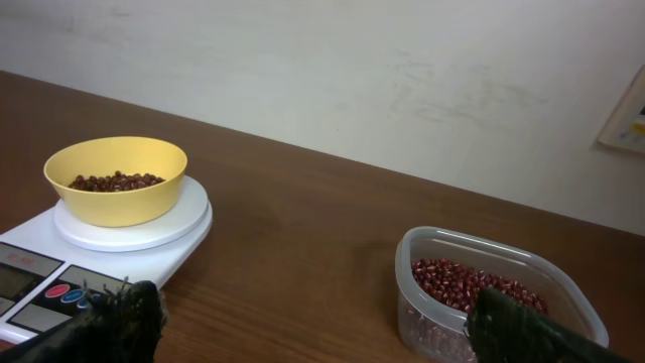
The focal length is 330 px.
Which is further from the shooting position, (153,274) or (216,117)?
(216,117)

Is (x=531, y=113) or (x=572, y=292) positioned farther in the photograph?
(x=531, y=113)

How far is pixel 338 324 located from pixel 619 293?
15.22 inches

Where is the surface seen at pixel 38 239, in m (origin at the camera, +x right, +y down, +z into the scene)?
(-0.254, 0.053, 0.293)

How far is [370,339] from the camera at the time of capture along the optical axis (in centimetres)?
29.2

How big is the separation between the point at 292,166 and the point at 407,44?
0.28 m

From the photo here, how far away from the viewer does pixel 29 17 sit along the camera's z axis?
65.6 centimetres

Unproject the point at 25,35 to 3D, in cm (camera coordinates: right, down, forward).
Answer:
(-61.2, -30.2, 67.6)

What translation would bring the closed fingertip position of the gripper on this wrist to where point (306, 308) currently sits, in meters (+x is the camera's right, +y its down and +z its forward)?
(-0.012, 0.086, 0.215)

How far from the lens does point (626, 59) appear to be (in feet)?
1.57

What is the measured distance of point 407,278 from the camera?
263 millimetres

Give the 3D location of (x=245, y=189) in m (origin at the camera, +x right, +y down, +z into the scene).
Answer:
(-0.108, 0.012, 0.478)

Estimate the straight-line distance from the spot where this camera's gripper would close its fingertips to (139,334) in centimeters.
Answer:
4.8

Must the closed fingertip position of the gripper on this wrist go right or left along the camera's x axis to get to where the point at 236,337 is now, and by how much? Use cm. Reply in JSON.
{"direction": "left", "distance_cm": 6.9}

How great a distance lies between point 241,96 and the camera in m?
0.63

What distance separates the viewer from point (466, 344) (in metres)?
0.25

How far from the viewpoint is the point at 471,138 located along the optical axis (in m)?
0.57

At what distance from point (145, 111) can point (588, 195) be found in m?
0.85

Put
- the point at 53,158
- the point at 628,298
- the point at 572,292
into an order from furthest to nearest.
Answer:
1. the point at 628,298
2. the point at 53,158
3. the point at 572,292

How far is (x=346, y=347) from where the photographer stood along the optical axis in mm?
281

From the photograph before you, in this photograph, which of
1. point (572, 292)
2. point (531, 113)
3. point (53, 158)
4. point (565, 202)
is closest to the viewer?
point (572, 292)

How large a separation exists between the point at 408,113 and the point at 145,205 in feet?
1.46

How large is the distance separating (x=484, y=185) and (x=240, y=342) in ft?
1.68

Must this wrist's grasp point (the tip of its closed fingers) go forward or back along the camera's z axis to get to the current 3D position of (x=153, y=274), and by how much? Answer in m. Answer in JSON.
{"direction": "forward", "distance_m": 0.189}

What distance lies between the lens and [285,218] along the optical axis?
0.43m

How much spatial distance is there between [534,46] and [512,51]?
31 millimetres
